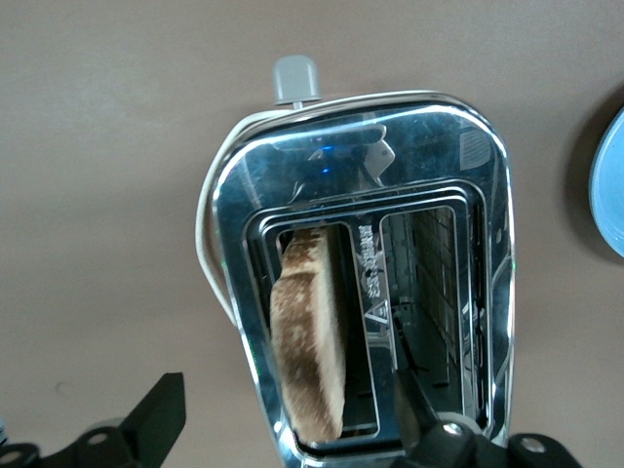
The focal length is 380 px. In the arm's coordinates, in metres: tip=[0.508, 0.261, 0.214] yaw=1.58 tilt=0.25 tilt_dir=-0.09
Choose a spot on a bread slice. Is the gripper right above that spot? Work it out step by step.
Bread slice: pixel (306, 324)
Going straight down, the gripper lands at: (291, 380)
Error right in the image ≈ 0.006 m
Error up in the image ≈ 0.025 m
Image right, in the arm's axes = (cos(yaw), sin(yaw)) = (cos(1.58), sin(1.58)) = (-0.009, 1.000)
Image up, in the arm's axes = (-sin(yaw), cos(yaw)) = (-1.000, -0.009)
Move = error right × image right + error up × image up = 0.006 × (-0.009, 1.000) + 0.025 × (-1.000, -0.009) = (-0.025, 0.006) m
Goal = tip + move = (0.508, 0.261) + (-0.025, 0.006) = (0.483, 0.267) m
Length of the move = √((-0.025)² + 0.006²) = 0.026 m
Lined up (within 0.02 m)? 0.026 ≥ 0.02, so no
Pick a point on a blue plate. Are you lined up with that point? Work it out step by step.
Blue plate: pixel (607, 170)
Going straight down, the gripper lands at: (291, 380)
Error right in the image ≈ 0.278 m
Error up in the image ≈ 0.053 m
Image right, in the arm's axes = (cos(yaw), sin(yaw)) = (cos(1.58), sin(1.58)) = (-0.009, 1.000)
Image up, in the arm's axes = (-sin(yaw), cos(yaw)) = (-1.000, -0.009)
Move = error right × image right + error up × image up = 0.278 × (-0.009, 1.000) + 0.053 × (-1.000, -0.009) = (-0.056, 0.278) m
Goal = tip + move = (0.508, 0.261) + (-0.056, 0.278) = (0.452, 0.539) m
Length of the move = √((-0.056)² + 0.278²) = 0.284 m
Lined up (within 0.02 m)? 0.284 ≥ 0.02, so no
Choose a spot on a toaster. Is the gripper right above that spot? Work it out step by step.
Toaster: pixel (404, 170)
Going straight down, the gripper lands at: (291, 380)
Error right in the image ≈ 0.052 m
Error up in the image ≈ 0.085 m
Image right, in the arm's axes = (cos(yaw), sin(yaw)) = (cos(1.58), sin(1.58)) = (-0.009, 1.000)
Image up, in the arm's axes = (-sin(yaw), cos(yaw)) = (-1.000, -0.009)
Move = error right × image right + error up × image up = 0.052 × (-0.009, 1.000) + 0.085 × (-1.000, -0.009) = (-0.085, 0.051) m
Goal = tip + move = (0.508, 0.261) + (-0.085, 0.051) = (0.423, 0.312) m
Length of the move = √((-0.085)² + 0.051²) = 0.099 m
Lined up (within 0.02 m)? 0.099 ≥ 0.02, so no
